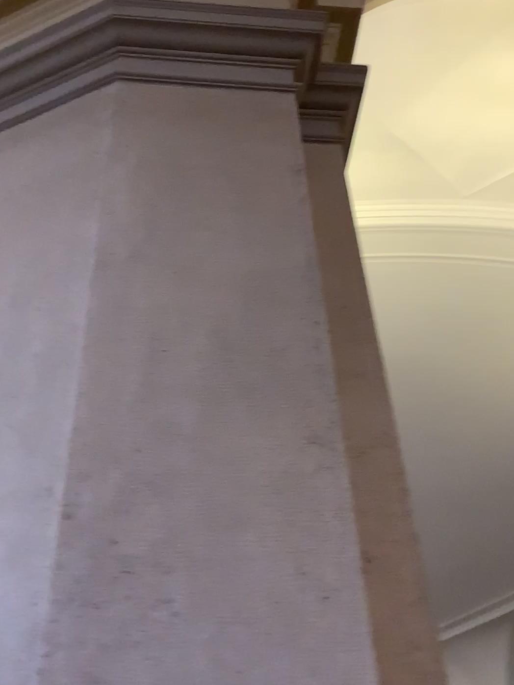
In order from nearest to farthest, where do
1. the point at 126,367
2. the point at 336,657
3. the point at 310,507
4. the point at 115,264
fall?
the point at 336,657, the point at 310,507, the point at 126,367, the point at 115,264

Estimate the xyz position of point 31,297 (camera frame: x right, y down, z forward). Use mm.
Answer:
(-547, -110, 1902)

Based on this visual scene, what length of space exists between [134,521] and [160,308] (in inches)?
20.9

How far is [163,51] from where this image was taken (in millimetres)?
2467

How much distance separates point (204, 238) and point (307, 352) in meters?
0.43

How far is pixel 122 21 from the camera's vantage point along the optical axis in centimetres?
248

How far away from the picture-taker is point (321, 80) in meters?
2.62

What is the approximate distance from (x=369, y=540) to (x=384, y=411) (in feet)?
1.18

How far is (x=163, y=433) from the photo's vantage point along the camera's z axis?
1.58 meters

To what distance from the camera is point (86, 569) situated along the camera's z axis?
1.38 m

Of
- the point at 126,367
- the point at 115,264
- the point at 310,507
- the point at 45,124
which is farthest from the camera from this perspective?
the point at 45,124

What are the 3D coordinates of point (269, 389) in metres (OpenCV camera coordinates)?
(0.03, 0.10, 1.67)

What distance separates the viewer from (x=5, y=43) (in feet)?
9.30

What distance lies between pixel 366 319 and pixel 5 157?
1207 mm

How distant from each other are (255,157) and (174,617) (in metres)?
1.31

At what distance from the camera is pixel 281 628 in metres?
1.36

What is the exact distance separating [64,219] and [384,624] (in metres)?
1.25

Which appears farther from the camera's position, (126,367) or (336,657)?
(126,367)

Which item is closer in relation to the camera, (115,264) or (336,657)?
(336,657)

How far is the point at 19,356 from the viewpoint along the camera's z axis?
178cm

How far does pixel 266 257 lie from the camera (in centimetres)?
193

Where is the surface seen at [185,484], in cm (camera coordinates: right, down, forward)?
(-14, 27, 151)

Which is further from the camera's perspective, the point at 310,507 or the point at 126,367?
the point at 126,367
